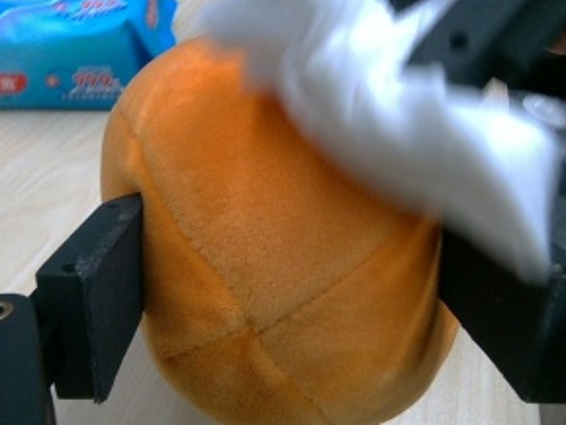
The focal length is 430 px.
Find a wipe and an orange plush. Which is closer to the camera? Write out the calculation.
Wipe: at (447, 151), depth ≈ 5.5 cm
Orange plush: at (300, 326), depth ≈ 7.6 cm
Comparison: 5.5 < 7.6
Answer: wipe
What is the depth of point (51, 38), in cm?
22.9
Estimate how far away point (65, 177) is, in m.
0.23
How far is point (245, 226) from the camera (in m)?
0.08
